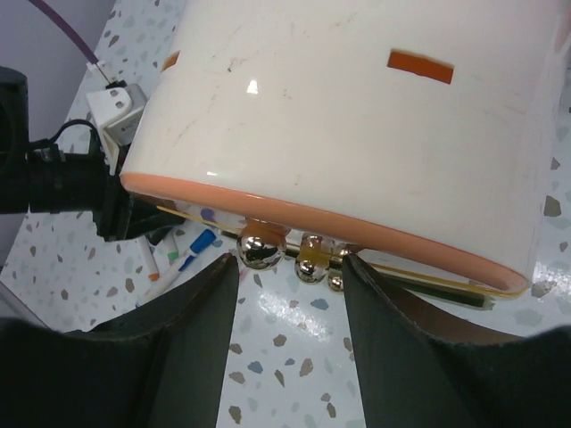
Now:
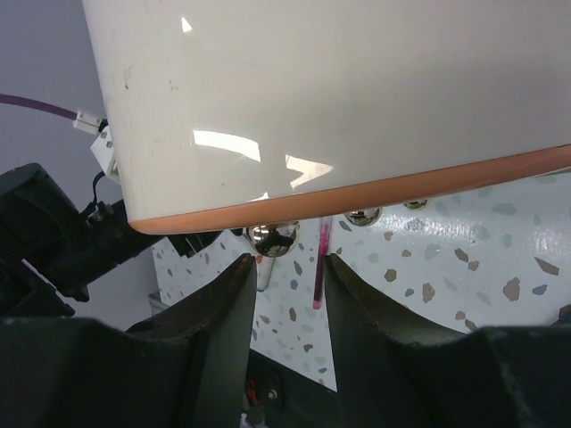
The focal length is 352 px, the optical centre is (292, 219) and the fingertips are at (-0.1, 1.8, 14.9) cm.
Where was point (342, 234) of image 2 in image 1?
[250, 287]
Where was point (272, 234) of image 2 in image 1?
[262, 249]
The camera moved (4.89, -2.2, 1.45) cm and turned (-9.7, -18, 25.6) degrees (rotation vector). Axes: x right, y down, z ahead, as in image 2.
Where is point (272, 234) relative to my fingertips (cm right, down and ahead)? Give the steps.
Same point in image 1: (262, 249)
Lens distortion: small
Corrected for the turn = (262, 249) rotated by (9.7, 18, -25.6) degrees = (374, 176)
Parallax in x = 374 − 272 = 102 px
Pixels from centre = 374 − 292 = 82 px
Depth = (focal length × move right − pixels from centre × move ahead) ÷ parallax = (352 × 4.89 − 82 × 1.45) ÷ 102 = (1721.28 − 118.9) ÷ 102 = 1602.38 ÷ 102 = 15.7 cm
Right of the camera = (x − centre x) × depth ÷ focal length = (272 − 292) × 15.7 ÷ 352 = -0.9 cm
Down from the camera = (y − centre y) × depth ÷ focal length = (234 − 219) × 15.7 ÷ 352 = 0.7 cm
Offset = (right, down, depth) − fingertips = (-0.9, 0.7, 15.7) − (-0.1, 1.8, 14.9) = (-0.8, -1.1, 0.8) cm
Between the fingers? maybe
